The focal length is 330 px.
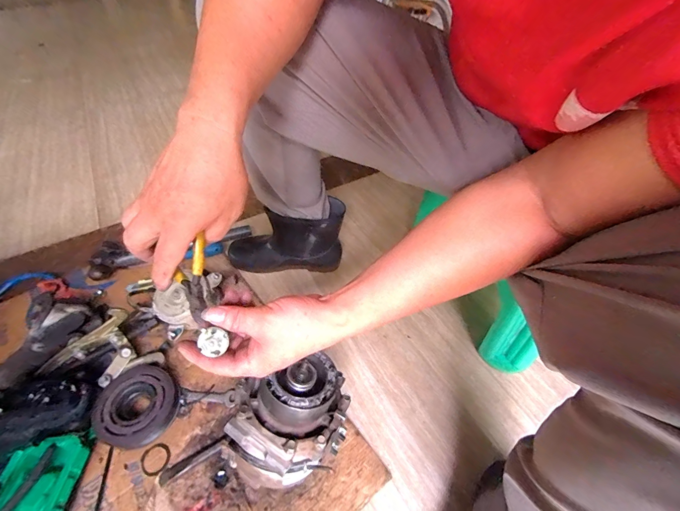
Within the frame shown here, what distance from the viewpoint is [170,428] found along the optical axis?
0.50 metres

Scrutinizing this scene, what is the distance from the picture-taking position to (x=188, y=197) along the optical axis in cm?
26.6

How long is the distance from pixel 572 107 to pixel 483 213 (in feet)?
0.34

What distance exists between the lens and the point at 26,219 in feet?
2.84

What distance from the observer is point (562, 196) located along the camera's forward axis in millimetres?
242

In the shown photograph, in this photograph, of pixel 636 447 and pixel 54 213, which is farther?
pixel 54 213

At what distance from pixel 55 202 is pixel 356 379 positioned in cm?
96.6

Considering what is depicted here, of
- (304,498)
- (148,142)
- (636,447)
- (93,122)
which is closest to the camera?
(636,447)

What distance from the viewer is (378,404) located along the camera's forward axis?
532mm

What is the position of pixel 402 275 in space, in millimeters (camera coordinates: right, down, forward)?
(57, 18, 297)

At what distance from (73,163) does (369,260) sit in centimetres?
101.8

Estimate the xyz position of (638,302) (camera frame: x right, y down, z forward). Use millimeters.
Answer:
(137, 22, 150)

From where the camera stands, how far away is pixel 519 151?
0.33m

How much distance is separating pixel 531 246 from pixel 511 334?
326 millimetres

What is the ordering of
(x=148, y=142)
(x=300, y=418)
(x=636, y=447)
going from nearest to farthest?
(x=636, y=447)
(x=300, y=418)
(x=148, y=142)

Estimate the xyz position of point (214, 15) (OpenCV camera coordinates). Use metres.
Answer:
(-0.107, -0.204, 0.278)

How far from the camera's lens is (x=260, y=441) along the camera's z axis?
1.157ft

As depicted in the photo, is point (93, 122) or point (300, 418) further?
point (93, 122)

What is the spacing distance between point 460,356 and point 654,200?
17.45 inches

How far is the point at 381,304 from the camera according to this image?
300 millimetres

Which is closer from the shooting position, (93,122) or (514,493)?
(514,493)

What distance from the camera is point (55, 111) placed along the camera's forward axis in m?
1.30

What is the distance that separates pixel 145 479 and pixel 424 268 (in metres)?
0.49
